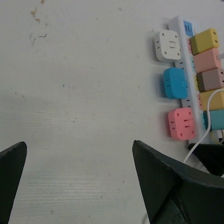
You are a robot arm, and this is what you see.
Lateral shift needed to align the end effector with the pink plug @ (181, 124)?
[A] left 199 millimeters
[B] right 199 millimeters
B
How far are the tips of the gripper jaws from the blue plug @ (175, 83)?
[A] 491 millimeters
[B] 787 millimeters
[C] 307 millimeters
C
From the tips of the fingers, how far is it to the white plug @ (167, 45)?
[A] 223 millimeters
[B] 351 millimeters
B
